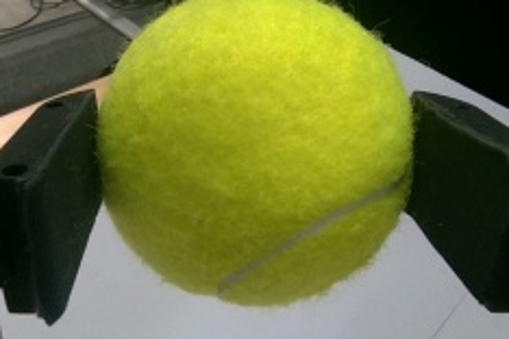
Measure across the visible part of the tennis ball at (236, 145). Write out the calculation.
Physical span ≈ 6.7 cm
Opposite edges: (98, 145), (410, 145)
Span in the image = 410 − 98 = 312 px
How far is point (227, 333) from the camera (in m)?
0.297
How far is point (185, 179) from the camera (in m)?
0.092
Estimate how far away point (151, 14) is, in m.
2.020
